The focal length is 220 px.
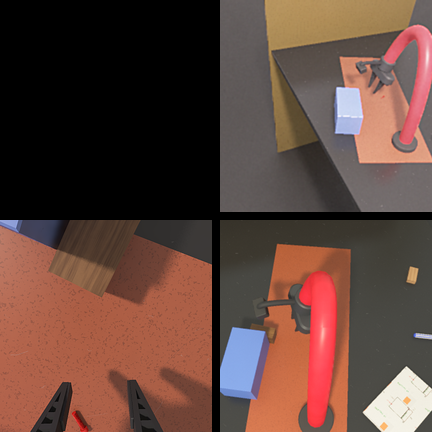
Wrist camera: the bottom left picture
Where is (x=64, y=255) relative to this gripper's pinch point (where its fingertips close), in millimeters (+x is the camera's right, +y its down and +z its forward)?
(-17, -73, -19)

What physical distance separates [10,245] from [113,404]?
14.3 centimetres

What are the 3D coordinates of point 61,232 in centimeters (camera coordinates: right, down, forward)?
(-2.7, -5.7, 13.2)

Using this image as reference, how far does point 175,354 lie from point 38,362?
10.9 cm

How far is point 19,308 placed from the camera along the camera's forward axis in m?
0.157

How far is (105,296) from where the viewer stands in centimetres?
15.9

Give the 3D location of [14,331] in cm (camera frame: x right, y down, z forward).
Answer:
(-6.7, 0.4, 16.1)

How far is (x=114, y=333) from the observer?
0.167 m

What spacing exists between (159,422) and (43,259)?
0.540ft

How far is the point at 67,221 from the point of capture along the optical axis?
13.6 cm

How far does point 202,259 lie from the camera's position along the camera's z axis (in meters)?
0.158

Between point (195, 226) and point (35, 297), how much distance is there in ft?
0.405

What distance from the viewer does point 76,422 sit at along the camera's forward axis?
181 mm

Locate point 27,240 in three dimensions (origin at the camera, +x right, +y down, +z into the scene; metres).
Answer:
(-0.051, -0.057, 0.145)

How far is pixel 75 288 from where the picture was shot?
0.156 m

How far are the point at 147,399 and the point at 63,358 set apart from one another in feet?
0.262

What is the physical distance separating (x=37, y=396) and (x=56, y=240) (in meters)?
0.121

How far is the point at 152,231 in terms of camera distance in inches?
5.93

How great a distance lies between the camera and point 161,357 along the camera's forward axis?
0.175 meters
